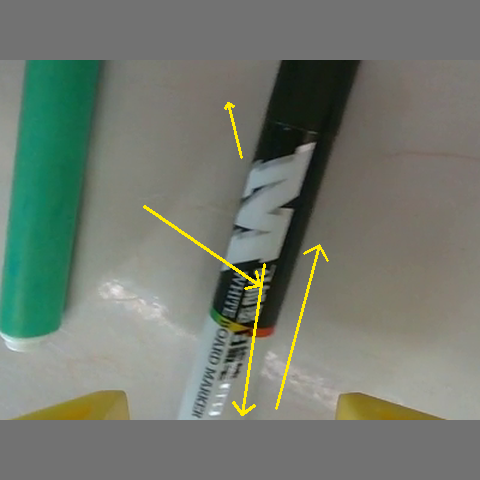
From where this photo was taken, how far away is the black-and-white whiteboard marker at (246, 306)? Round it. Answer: Looks like 10 centimeters.
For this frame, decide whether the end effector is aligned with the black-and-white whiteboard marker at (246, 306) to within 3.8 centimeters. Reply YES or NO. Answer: YES
